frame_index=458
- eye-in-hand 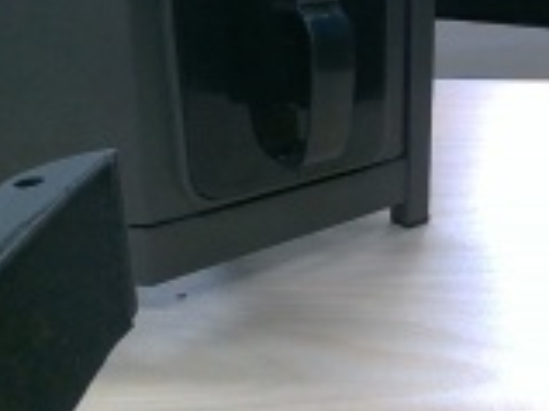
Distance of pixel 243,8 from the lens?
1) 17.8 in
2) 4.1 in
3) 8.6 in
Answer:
3) 8.6 in
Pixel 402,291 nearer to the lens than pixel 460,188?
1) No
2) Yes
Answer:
2) Yes
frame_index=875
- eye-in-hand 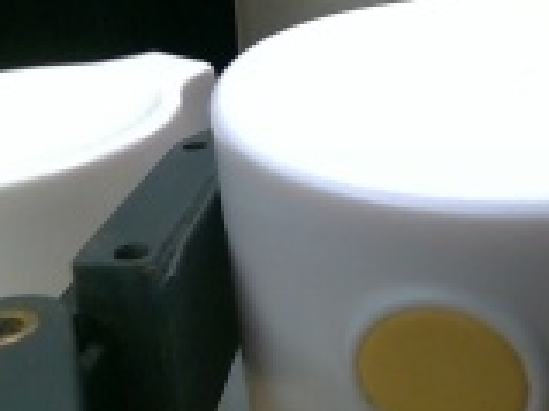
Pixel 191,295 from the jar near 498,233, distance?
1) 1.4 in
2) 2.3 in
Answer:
1) 1.4 in
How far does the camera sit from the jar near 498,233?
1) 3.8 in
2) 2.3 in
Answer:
2) 2.3 in
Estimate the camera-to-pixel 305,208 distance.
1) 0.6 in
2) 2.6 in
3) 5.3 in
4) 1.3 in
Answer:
2) 2.6 in
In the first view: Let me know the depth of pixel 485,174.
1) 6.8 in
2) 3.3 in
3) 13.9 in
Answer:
3) 13.9 in
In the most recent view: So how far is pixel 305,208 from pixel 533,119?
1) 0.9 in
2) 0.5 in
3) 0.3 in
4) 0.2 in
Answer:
1) 0.9 in
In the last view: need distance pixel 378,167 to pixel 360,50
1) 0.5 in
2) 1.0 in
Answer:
2) 1.0 in
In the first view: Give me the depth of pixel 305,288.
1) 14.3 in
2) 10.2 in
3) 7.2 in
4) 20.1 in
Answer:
2) 10.2 in
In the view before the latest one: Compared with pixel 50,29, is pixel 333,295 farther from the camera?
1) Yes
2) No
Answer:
1) Yes
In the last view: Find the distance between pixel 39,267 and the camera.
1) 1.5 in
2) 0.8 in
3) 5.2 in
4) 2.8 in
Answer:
3) 5.2 in
